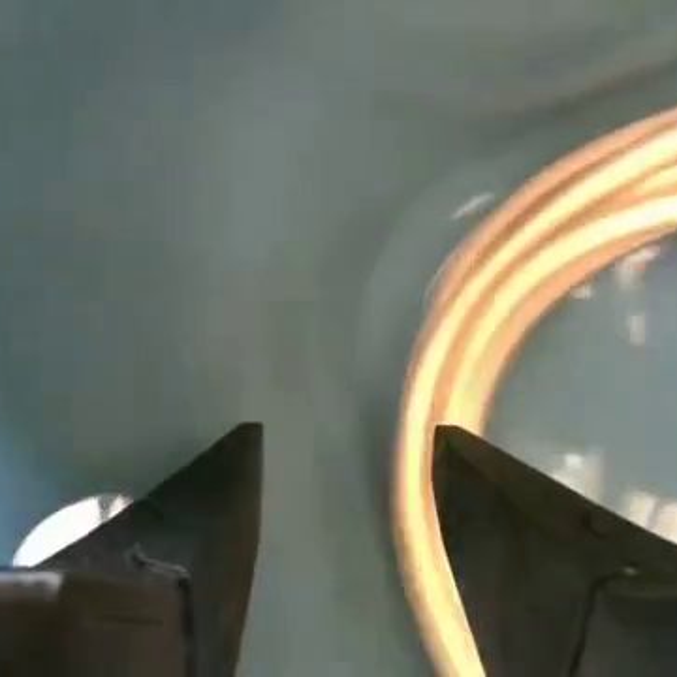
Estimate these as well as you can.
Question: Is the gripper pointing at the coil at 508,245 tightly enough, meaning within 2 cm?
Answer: No

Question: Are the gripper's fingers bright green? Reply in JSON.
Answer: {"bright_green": false, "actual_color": "dark, nearly black"}

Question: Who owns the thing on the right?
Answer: Can't tell from the photo.

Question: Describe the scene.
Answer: Two dark gripper fingers reach in from the bottom over a smooth, grey-green surface. On the right is a loop of orange or copper-coloured strands, running partly behind the right finger and out of frame. A bright white rounded shape shows at the lower left, and the image is rather blurry.

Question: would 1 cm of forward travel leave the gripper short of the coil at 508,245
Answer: Yes

